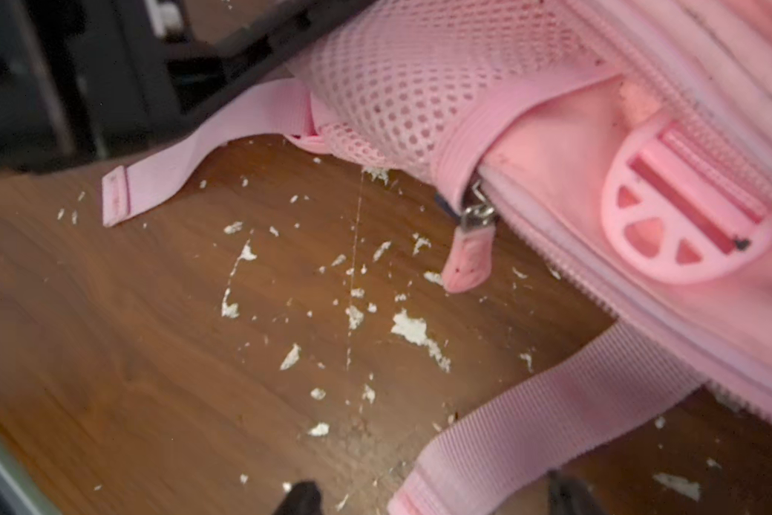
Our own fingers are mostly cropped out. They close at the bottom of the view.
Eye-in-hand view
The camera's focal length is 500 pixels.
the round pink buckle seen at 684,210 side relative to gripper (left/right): right
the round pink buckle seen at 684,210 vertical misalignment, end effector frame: up by 4.0 cm
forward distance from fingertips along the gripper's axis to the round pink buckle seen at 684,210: 3.9 cm
